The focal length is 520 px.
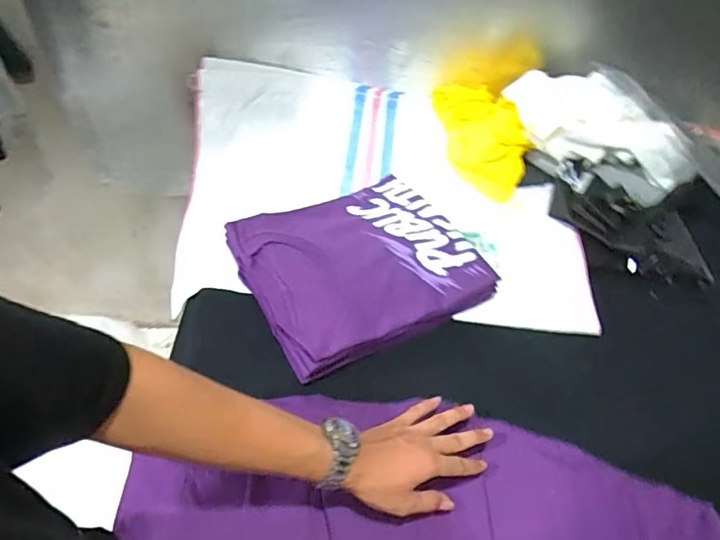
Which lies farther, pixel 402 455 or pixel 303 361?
pixel 303 361

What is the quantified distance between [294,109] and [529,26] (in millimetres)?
510

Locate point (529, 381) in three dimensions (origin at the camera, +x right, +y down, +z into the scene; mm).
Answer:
(247, 162, 754)

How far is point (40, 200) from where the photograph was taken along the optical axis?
126.5cm

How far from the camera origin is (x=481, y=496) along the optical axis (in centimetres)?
59.8

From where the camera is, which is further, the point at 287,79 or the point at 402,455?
the point at 287,79

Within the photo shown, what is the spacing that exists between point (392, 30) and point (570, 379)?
0.734 meters

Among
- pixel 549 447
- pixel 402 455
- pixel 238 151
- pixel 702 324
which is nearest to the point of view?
pixel 402 455

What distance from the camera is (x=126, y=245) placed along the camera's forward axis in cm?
137.3

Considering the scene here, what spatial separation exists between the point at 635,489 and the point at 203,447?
0.494 m

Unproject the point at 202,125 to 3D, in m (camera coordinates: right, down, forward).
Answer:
(-0.335, -0.308, 1.102)

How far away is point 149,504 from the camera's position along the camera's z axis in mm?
570

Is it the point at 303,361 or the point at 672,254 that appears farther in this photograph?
the point at 672,254

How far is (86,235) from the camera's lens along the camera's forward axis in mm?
1353

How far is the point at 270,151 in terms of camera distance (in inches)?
45.79

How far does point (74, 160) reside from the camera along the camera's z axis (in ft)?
3.916

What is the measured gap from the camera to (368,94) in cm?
106.4

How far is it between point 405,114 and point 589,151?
372 mm

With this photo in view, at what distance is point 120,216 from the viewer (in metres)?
1.321

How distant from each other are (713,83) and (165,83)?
1.246m

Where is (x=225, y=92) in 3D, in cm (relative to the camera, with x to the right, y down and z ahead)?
(-26.7, -35.1, 102.6)

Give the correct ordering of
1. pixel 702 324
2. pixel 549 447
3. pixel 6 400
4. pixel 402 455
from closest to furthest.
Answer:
pixel 6 400 < pixel 402 455 < pixel 549 447 < pixel 702 324

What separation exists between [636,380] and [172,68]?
99.3cm
